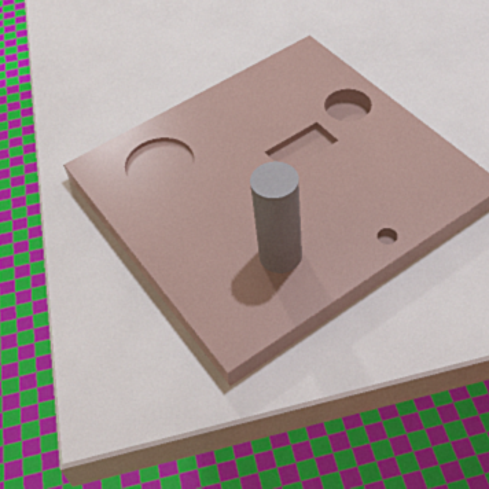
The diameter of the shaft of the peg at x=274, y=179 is 1.0 inches.
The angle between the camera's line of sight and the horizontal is 53 degrees.
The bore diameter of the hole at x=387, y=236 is 0.5 inches.
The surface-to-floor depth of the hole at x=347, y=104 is 0.5 inches.
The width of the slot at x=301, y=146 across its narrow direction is 1.0 inches.
